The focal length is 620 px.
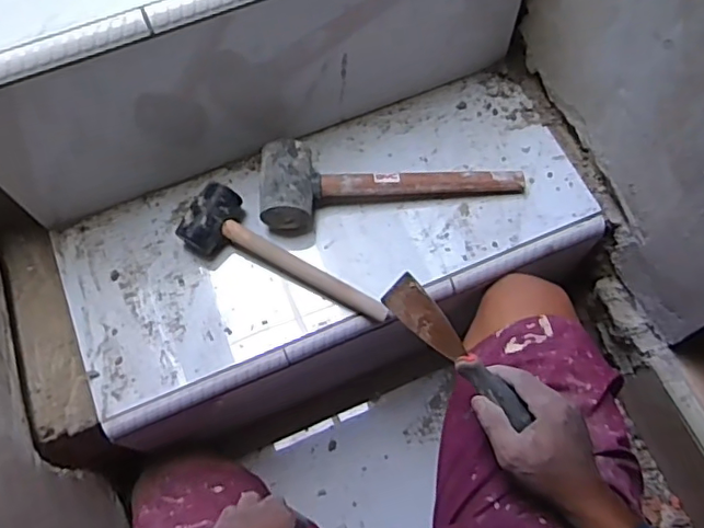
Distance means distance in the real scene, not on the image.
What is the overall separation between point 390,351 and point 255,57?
17.00 inches

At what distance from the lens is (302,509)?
2.708ft

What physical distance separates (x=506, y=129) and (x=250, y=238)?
0.34m

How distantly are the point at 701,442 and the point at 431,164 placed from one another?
447mm

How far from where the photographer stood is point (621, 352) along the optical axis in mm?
800

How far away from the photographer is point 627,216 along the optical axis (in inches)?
27.43

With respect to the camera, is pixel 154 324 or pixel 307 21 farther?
pixel 307 21

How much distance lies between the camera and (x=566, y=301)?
0.67 meters

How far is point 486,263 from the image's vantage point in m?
0.70

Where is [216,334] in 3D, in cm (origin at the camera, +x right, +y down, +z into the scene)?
(-14.6, 7.6, 67.3)

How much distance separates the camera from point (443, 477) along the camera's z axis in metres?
0.64

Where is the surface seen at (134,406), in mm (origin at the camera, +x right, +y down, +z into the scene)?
(-224, 147, 648)

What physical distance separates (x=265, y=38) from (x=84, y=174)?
0.28 meters

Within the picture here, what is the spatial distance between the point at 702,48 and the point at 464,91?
310 mm

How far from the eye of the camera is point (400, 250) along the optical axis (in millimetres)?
694

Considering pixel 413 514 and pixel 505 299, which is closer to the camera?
pixel 505 299

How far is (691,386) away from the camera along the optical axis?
2.334ft

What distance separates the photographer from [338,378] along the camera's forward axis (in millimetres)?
872

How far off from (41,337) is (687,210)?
688 millimetres

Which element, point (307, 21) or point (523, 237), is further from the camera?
point (307, 21)

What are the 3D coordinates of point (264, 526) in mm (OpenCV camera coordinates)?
(-78, 234, 556)
